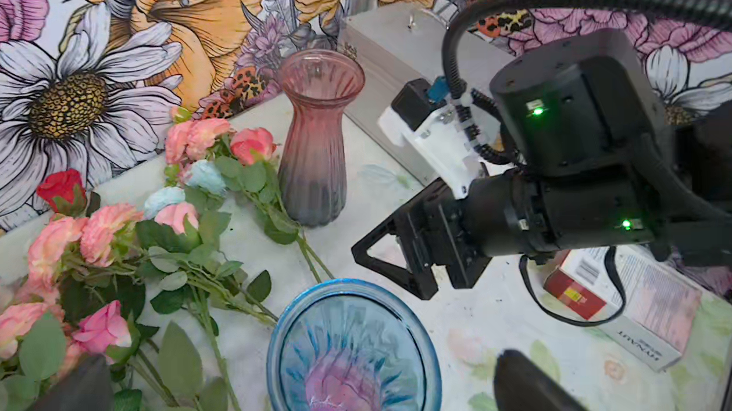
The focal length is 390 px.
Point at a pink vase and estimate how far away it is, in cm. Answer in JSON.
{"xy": [321, 78], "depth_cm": 45.3}
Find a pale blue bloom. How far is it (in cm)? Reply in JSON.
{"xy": [166, 197], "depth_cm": 50.7}
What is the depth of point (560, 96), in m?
0.21
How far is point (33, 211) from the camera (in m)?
0.56
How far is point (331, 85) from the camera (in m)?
0.45
